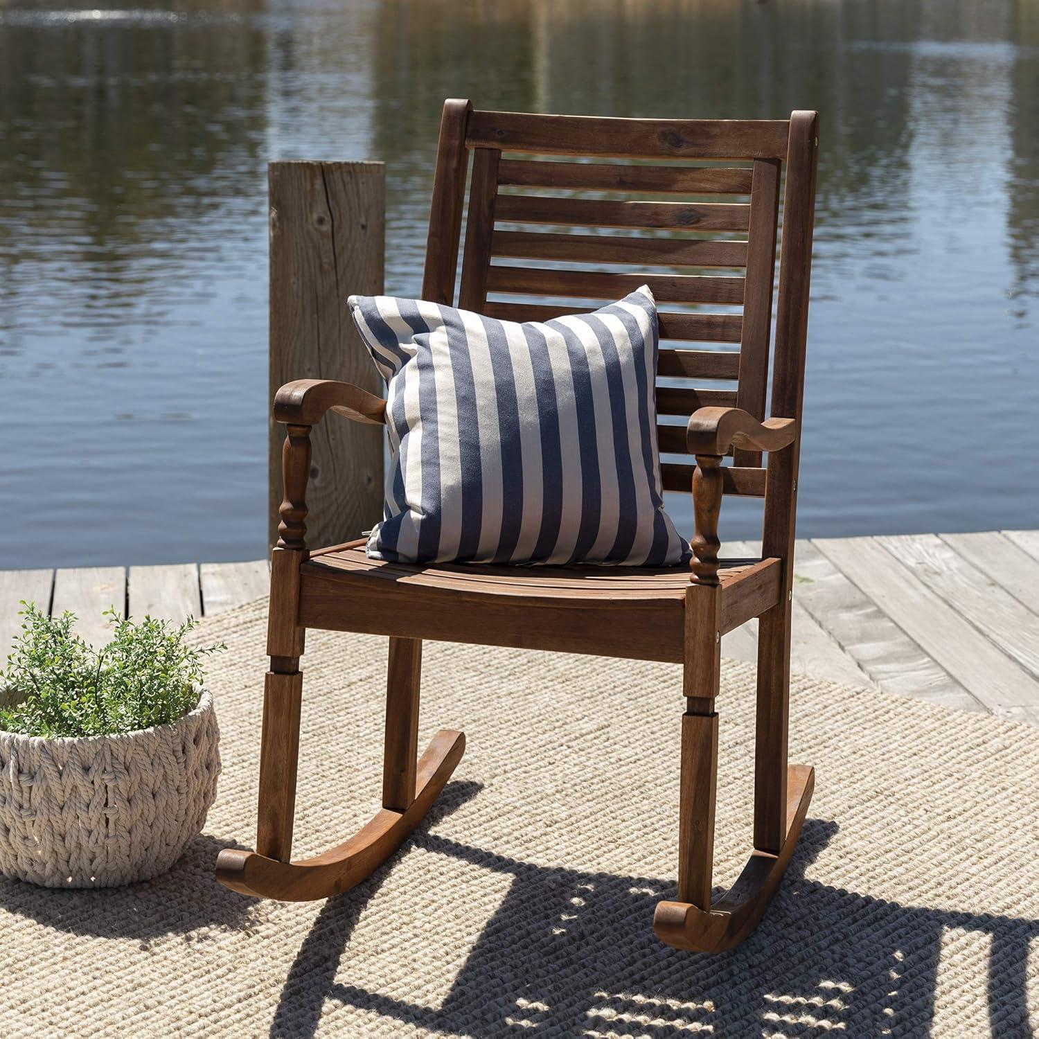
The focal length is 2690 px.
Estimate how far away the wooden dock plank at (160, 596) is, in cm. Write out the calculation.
Edge pixels: (128, 592), (200, 593)
Real size ≈ 14.2 cm
Size in the image = √((200 - 128)² + (593 - 592)²) = 72 px
Depth = focal length × real size / size in the image = 2690 × 14.2 / 72 = 530.5 cm
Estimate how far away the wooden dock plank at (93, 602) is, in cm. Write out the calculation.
Edge pixels: (99, 567), (98, 647)
Real size ≈ 15.6 cm
Size in the image = √((99 - 98)² + (647 - 567)²) = 80 px
Depth = focal length × real size / size in the image = 2690 × 15.6 / 80 = 524.5 cm
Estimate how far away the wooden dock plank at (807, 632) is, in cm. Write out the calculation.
Edge pixels: (738, 541), (854, 685)
Real size ≈ 33.2 cm
Size in the image = √((854 - 738)² + (685 - 541)²) = 185 px
Depth = focal length × real size / size in the image = 2690 × 33.2 / 185 = 482.7 cm
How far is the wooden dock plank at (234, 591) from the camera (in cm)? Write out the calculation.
Edge pixels: (200, 587), (269, 587)
Real size ≈ 13.9 cm
Size in the image = 269 - 200 = 69 px
Depth = focal length × real size / size in the image = 2690 × 13.9 / 69 = 541.9 cm
